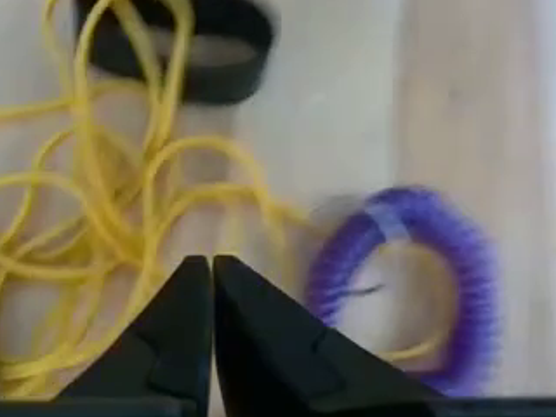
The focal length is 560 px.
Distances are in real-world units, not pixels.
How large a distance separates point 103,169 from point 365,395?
0.104 m

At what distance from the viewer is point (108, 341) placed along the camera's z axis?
0.134 meters

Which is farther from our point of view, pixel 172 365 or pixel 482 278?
pixel 482 278

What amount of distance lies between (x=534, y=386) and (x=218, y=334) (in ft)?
0.321

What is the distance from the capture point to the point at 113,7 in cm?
15.3

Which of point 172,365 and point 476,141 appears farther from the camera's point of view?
point 476,141

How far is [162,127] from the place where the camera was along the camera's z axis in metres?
0.151

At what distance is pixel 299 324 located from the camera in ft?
0.257

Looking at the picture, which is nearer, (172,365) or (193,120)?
(172,365)

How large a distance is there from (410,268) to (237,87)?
0.067 m

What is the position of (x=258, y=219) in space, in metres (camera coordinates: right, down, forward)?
(-0.006, 0.003, 0.154)

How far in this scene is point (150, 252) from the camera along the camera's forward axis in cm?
14.0

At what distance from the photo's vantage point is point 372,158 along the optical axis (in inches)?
6.53

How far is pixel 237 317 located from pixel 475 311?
88mm

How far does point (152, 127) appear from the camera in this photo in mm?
152

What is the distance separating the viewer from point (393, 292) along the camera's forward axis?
0.155 m

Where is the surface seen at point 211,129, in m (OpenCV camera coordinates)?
(-0.019, -0.023, 0.160)
